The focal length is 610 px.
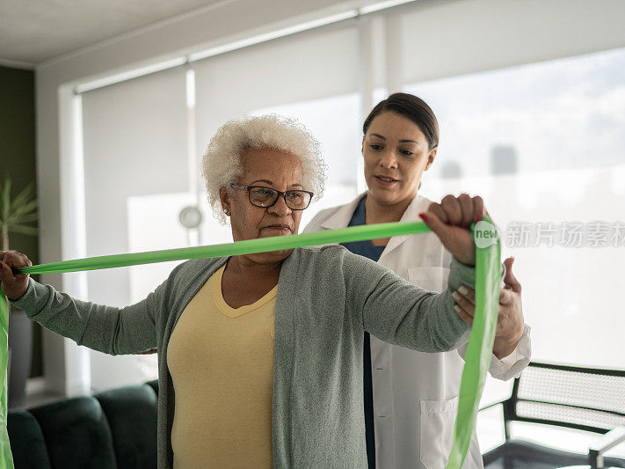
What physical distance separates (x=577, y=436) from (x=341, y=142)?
230 centimetres

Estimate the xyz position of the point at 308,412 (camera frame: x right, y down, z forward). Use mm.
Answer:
(-9, 347, 1185)

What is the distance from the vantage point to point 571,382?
111 inches

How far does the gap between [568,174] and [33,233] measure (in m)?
5.11

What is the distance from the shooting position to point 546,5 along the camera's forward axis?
3.23 metres

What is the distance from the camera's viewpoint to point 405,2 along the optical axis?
3.74 metres

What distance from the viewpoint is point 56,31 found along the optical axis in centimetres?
522

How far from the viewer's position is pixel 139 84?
5.49 metres

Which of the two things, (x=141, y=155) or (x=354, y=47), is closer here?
(x=354, y=47)

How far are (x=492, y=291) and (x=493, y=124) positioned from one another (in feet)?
8.82

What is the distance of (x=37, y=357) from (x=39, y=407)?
15.6 ft

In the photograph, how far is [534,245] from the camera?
3.38 meters

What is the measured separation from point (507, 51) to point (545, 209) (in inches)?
35.9

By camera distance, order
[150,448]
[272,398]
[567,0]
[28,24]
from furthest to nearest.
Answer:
[28,24]
[567,0]
[150,448]
[272,398]

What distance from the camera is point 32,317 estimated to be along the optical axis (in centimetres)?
157

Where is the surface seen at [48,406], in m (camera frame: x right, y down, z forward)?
(-0.89, 0.58, 2.04)

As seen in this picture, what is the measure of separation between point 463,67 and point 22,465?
299cm

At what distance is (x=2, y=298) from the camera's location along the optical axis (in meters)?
1.57

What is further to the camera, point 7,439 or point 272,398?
point 7,439

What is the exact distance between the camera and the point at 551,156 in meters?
3.27

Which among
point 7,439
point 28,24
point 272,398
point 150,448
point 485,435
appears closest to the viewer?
point 272,398

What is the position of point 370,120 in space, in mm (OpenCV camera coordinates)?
(197, -384, 2053)

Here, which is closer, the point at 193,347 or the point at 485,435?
the point at 193,347
